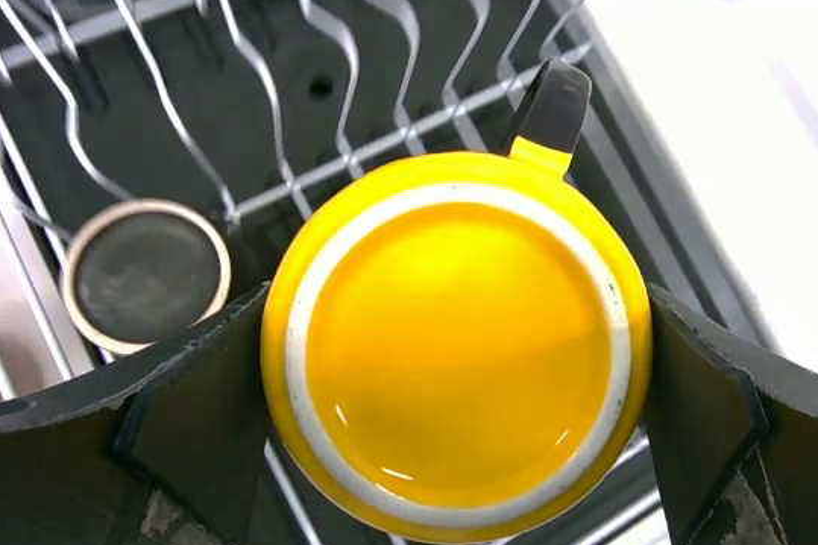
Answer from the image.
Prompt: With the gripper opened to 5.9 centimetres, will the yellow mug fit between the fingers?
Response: No.

